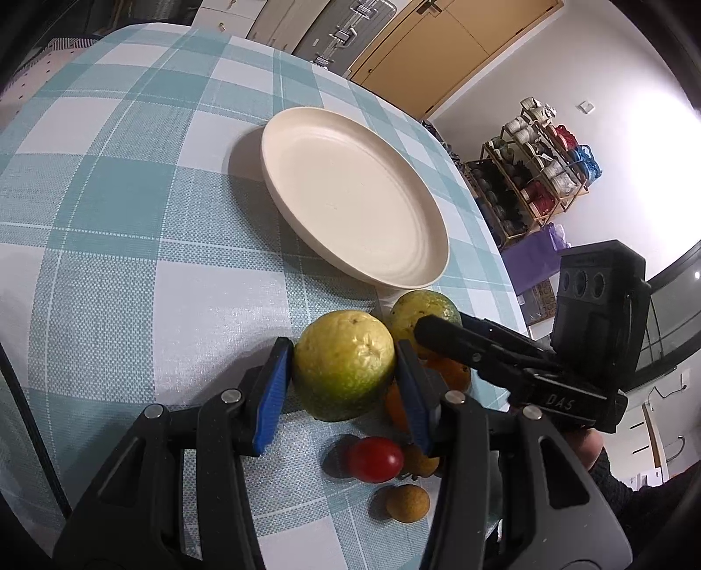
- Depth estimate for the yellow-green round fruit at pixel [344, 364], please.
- Roughly 0.102 m.
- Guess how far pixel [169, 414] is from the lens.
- Roughly 0.066 m.
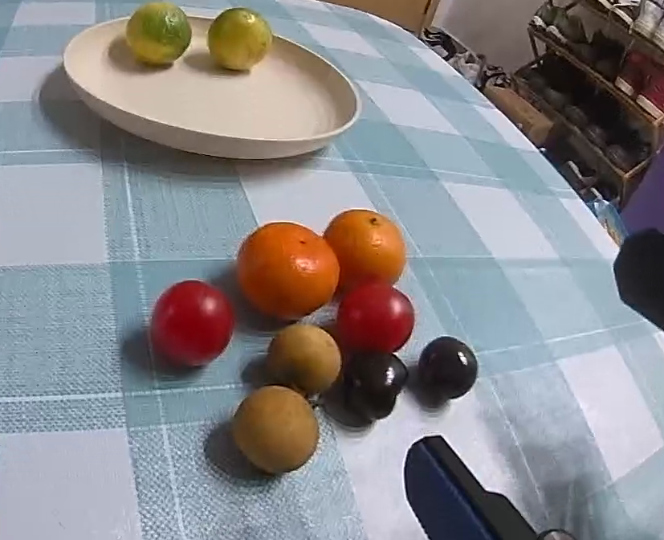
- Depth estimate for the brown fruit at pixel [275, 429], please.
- Roughly 0.161 m.
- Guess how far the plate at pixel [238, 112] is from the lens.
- Roughly 0.355 m.
